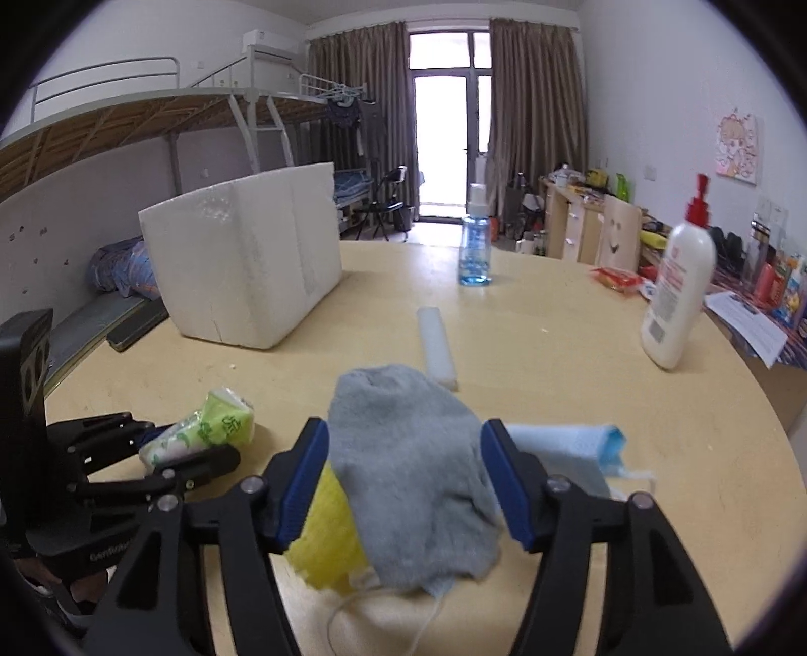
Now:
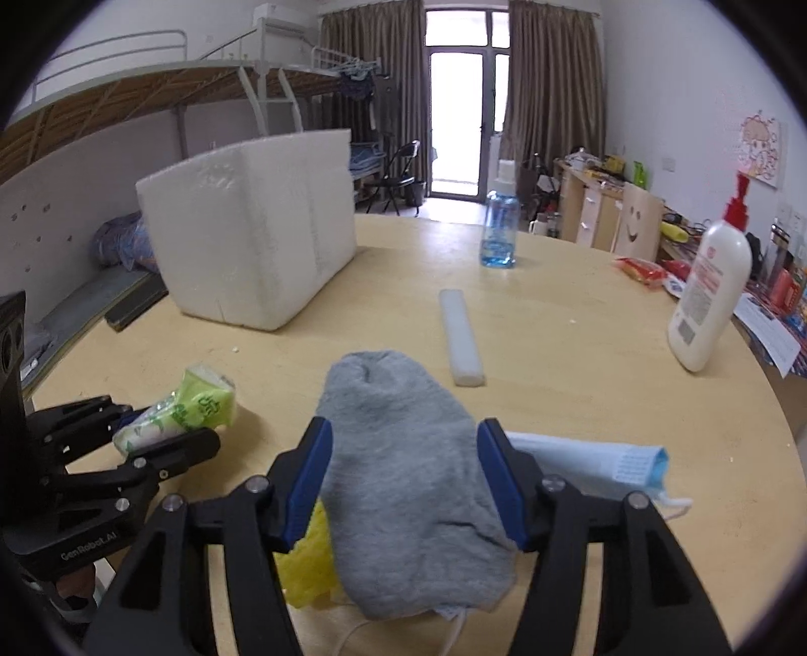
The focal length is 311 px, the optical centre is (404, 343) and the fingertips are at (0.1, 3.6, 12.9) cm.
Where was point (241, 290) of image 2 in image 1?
[237, 313]
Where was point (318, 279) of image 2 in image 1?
[307, 302]
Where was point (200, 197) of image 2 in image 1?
[199, 228]
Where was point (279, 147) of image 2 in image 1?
[269, 181]
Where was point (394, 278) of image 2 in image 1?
[377, 299]
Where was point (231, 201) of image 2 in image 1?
[227, 231]
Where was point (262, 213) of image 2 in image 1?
[254, 242]
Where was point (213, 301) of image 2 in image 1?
[211, 323]
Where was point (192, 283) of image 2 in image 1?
[192, 307]
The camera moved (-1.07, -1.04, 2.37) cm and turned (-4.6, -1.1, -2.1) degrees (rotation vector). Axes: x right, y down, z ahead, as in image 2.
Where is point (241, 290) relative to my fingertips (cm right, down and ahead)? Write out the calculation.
Match in image 1: (237, 313)
Lens distortion: too large to triangulate
Depth by eye ≈ 23.4 cm
Right of the camera ≈ -13.8 cm
Down from the camera ≈ -4.5 cm
Offset = (right, down, depth) - fingertips = (-13.8, -4.5, 23.4) - (0.1, 3.6, 12.9) = (-13.9, -8.1, 10.5) cm
Would closing now pinch that exact spot? no
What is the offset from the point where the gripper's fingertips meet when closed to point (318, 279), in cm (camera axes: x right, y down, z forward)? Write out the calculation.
Match in image 1: (307, 302)
Lens distortion: small
With the camera's turn undone = (307, 302) rotated by (4.6, 1.1, 2.1) degrees = (314, 273)
Shift in y = 273 - 279 = -6 px, too small to triangulate
Depth by eye ≈ 29.9 cm
Right of the camera ≈ -8.7 cm
Down from the camera ≈ -6.5 cm
Offset = (right, down, depth) - fingertips = (-8.7, -6.5, 29.9) - (0.1, 3.6, 12.9) = (-8.8, -10.1, 17.0) cm
Would closing now pinch that exact spot? no
